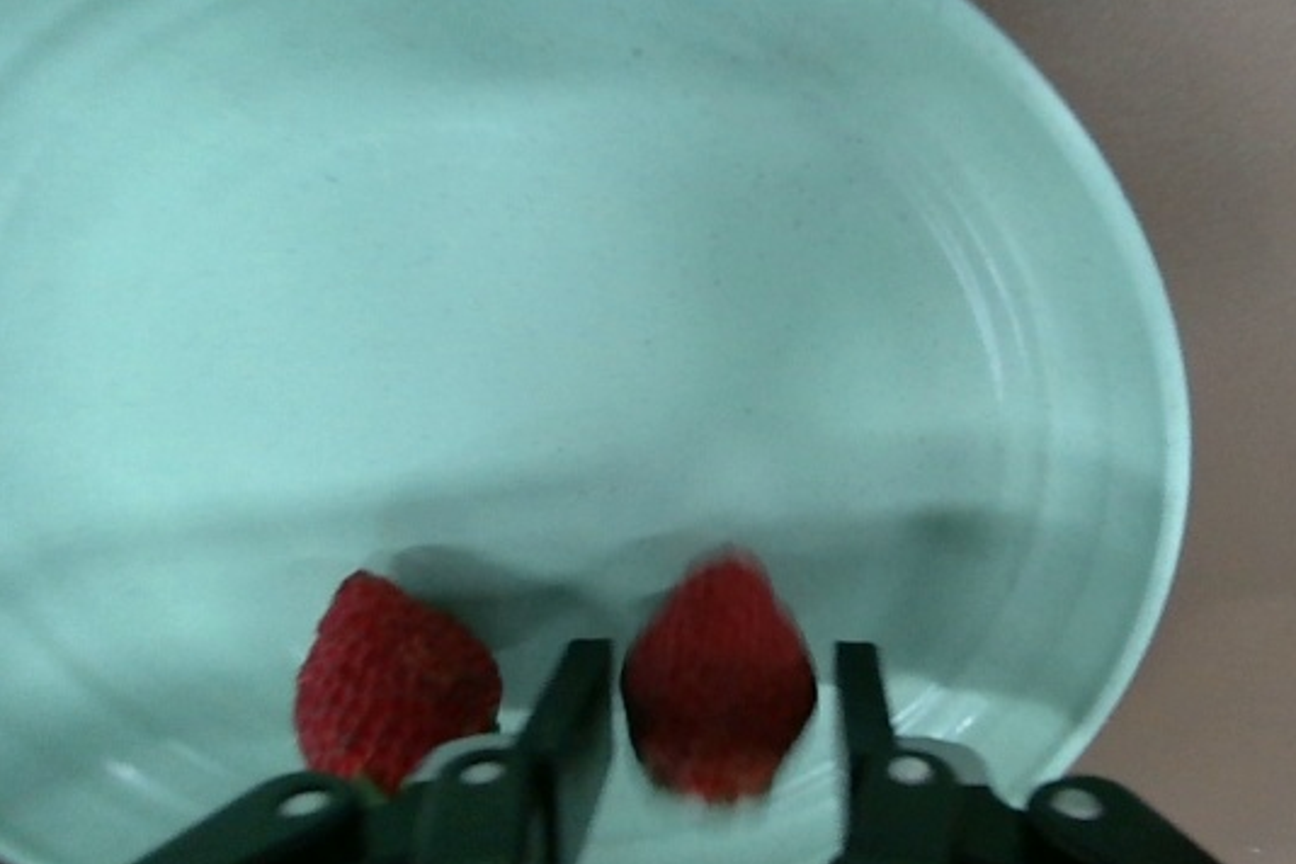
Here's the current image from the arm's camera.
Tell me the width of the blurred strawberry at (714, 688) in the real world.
0.029 m

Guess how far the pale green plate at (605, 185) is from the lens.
0.129 m

